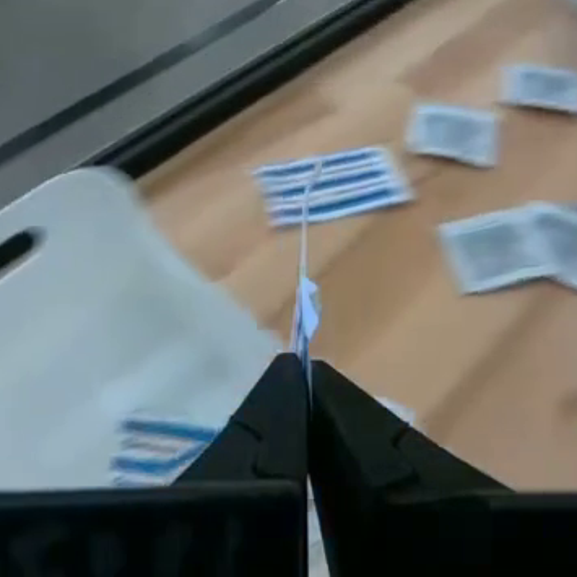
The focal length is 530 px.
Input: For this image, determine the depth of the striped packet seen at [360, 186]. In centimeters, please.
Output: About 33.2 centimeters.
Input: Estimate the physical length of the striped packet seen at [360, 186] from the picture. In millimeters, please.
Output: About 89 millimeters.
